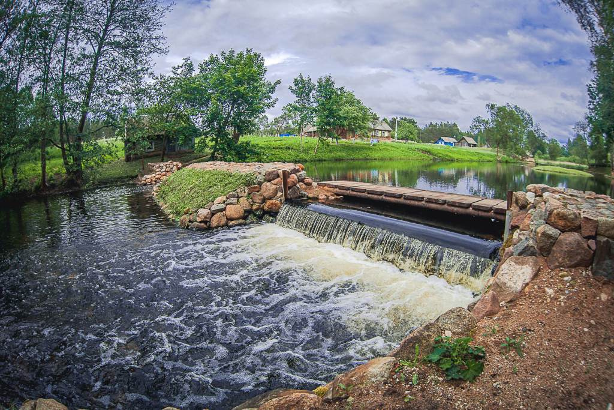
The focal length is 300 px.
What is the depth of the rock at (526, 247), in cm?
434.8
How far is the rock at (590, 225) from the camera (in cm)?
380.3
